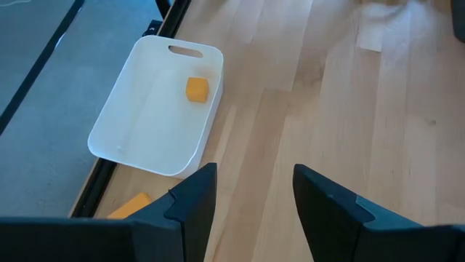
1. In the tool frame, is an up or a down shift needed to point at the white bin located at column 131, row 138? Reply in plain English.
To aim directly at the white bin located at column 131, row 138, the end effector must shift, in its own frame, down.
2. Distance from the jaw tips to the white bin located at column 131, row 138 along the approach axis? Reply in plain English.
Projected onto the approach axis, the distance from the fingertips to the white bin located at column 131, row 138 comes to 26.9 centimetres.
